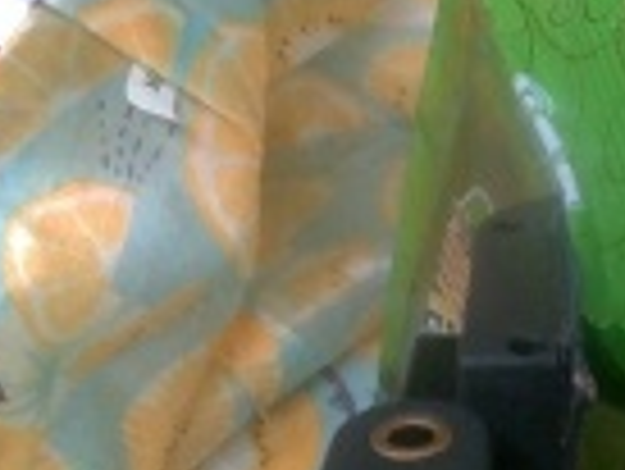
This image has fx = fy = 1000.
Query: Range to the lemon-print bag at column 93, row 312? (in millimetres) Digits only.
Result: 178
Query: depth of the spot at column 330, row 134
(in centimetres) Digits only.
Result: 25.2
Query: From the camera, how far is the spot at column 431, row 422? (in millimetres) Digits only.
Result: 70
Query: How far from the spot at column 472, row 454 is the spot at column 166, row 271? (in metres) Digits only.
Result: 0.126
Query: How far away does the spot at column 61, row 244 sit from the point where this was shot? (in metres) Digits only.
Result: 0.176
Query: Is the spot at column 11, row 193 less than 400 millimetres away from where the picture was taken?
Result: yes
